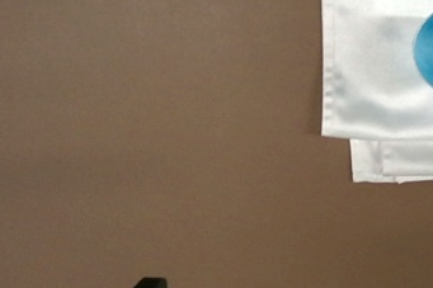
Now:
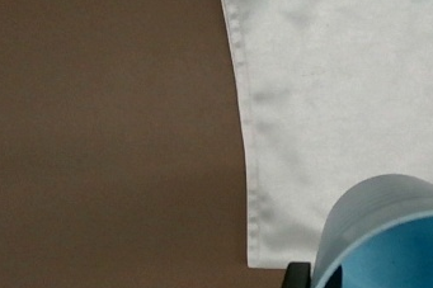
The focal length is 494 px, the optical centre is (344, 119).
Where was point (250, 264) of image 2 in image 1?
[324, 132]
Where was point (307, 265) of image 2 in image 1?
on the gripper
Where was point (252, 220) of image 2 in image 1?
[327, 94]
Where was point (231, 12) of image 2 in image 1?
out of view
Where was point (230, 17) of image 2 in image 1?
out of view
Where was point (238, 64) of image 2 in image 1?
out of view
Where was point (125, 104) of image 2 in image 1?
out of view
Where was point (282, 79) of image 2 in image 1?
out of view
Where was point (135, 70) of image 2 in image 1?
out of view
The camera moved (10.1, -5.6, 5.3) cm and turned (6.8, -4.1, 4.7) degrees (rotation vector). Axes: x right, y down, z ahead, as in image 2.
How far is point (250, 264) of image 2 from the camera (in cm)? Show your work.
Match in image 1: (324, 132)
Lens distortion: small
Corrected for the turn = (324, 132) rotated by (-6.8, 4.1, -4.7) degrees = (363, 191)
Disparity in x = 363 - 250 = 113 px
Pixels from centre = 363 - 344 = 19 px
Depth = (focal length * move right - pixels from centre * move ahead) / disparity = (494 * 10.1 - 19 * 5.3) / 113 = (4989.4 - 100.7) / 113 = 4888.7 / 113 = 43.3 cm
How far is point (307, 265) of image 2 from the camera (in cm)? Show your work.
Match in image 1: it moves with the camera, so can't triangulate
Estimated depth: about 15.7 cm
